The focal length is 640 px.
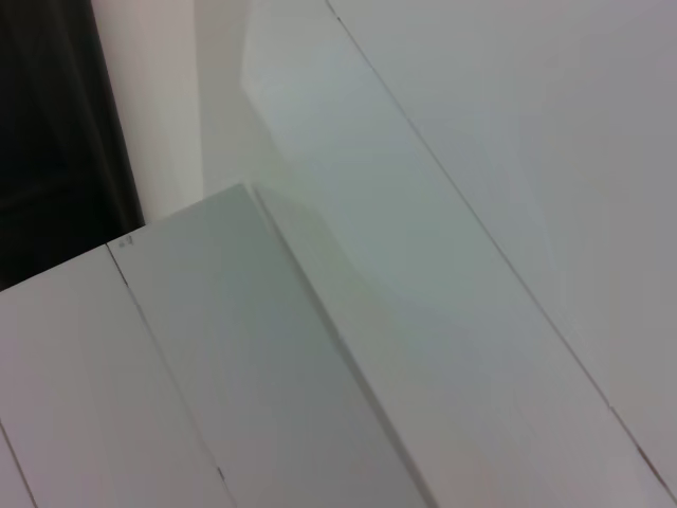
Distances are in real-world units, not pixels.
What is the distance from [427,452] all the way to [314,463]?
295 mm

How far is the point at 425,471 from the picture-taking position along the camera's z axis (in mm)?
1259

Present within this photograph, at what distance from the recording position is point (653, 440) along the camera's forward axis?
2.083 ft

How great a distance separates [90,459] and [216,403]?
0.280 metres

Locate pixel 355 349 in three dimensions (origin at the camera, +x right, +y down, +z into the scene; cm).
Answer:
(2.2, 19.3, 131.9)

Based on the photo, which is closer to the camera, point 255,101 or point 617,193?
point 617,193

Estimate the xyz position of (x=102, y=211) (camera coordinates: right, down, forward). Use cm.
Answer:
(-169.4, -31.5, 449.0)

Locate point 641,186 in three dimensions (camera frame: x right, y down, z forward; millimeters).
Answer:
(233, -55, 509)

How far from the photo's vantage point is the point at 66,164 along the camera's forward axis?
3.995 meters

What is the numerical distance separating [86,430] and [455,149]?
42.87 inches

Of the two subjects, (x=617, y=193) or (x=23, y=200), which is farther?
(x=23, y=200)

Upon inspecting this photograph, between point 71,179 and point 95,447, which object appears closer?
point 95,447

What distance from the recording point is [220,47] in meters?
1.177

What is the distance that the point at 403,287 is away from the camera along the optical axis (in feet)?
3.169

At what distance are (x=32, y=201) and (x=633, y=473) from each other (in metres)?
4.094

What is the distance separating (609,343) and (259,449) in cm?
94.9

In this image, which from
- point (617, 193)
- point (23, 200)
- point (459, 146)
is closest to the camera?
point (617, 193)

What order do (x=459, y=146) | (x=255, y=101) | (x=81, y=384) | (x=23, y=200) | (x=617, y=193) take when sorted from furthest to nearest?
(x=23, y=200)
(x=81, y=384)
(x=255, y=101)
(x=459, y=146)
(x=617, y=193)

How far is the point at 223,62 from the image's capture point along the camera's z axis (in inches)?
47.67

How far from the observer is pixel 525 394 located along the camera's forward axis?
2.622 feet

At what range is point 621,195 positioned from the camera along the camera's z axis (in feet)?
1.738

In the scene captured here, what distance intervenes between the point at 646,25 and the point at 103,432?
1309 mm

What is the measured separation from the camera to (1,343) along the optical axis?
1.438 m
